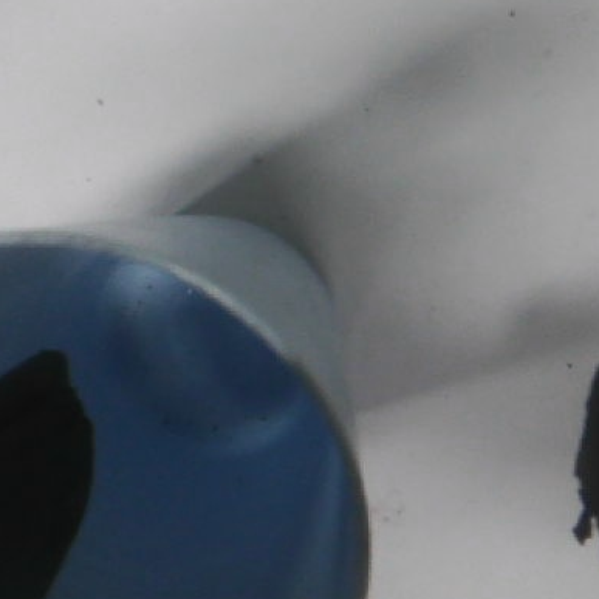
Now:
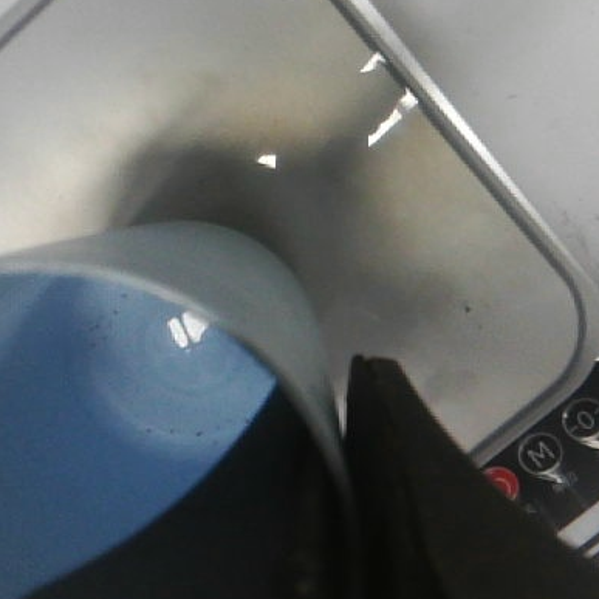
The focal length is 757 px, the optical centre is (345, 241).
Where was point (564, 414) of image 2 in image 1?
out of view
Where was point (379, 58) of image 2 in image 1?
out of view
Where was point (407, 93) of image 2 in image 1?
out of view
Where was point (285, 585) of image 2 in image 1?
on the gripper
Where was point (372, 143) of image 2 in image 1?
out of view
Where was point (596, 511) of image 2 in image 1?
out of view
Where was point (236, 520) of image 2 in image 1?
on the gripper
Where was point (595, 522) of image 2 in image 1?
out of view
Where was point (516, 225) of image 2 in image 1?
out of view
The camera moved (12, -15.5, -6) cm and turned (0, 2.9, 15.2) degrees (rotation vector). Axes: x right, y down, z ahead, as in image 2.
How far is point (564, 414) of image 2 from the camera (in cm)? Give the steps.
In image 1: out of view, so can't triangulate
Estimated depth: about 18.9 cm
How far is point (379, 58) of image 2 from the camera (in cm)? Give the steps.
In image 1: out of view, so can't triangulate
Estimated depth: about 15.9 cm
